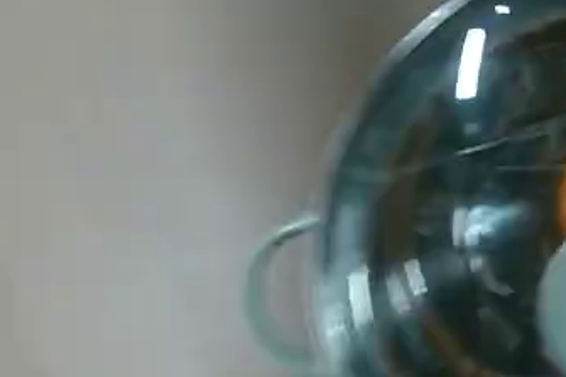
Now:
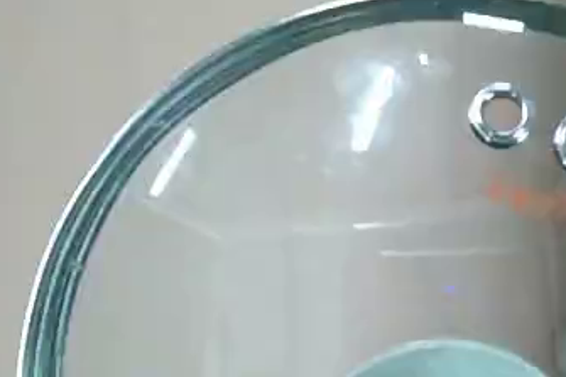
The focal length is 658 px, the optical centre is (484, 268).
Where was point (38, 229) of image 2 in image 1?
out of view
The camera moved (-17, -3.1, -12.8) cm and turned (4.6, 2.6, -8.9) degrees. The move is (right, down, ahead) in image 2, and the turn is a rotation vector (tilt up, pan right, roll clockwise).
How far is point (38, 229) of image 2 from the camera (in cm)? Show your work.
Match in image 1: out of view, so can't triangulate
Estimated depth ≈ 48.8 cm
